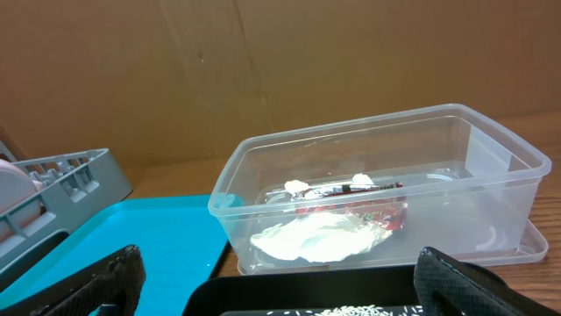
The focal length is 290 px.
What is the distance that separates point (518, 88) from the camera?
0.513 m

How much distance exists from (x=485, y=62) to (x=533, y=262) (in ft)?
1.235

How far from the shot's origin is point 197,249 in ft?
1.302

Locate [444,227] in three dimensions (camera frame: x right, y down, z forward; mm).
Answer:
(161, 69, 273)

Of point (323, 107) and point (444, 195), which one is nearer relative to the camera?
point (444, 195)

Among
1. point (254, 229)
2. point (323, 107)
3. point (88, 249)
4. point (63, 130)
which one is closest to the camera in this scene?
point (254, 229)

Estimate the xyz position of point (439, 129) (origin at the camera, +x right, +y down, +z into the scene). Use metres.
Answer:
(0.224, -0.038, 0.392)

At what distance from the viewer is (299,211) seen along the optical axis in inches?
10.55

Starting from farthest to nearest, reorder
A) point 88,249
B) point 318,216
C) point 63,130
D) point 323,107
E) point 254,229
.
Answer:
point 63,130
point 323,107
point 88,249
point 254,229
point 318,216

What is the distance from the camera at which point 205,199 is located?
49.3 cm

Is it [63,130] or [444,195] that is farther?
[63,130]

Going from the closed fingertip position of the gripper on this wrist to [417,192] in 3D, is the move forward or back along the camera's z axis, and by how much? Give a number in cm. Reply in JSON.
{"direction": "forward", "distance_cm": 15.2}

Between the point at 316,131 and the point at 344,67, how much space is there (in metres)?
0.197

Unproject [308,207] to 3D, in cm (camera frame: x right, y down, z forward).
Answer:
(2.8, 4.7, 26.2)

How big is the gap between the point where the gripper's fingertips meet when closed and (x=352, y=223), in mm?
199

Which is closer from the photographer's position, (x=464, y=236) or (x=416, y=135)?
(x=464, y=236)

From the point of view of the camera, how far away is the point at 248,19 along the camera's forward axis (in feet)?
1.743

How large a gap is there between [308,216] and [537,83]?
52.9 cm

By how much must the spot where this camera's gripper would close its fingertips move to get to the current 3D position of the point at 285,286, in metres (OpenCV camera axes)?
(0.007, 0.090, 0.179)

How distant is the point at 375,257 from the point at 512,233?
0.423 ft

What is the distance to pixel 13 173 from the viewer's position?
44.6cm

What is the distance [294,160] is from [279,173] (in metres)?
0.035

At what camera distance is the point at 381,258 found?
0.980 feet

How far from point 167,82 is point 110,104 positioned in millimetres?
170

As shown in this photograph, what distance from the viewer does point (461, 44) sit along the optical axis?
0.494 m

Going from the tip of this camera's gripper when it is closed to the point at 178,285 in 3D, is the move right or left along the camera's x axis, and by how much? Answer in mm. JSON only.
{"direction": "left", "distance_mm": 121}

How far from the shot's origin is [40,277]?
0.419 meters
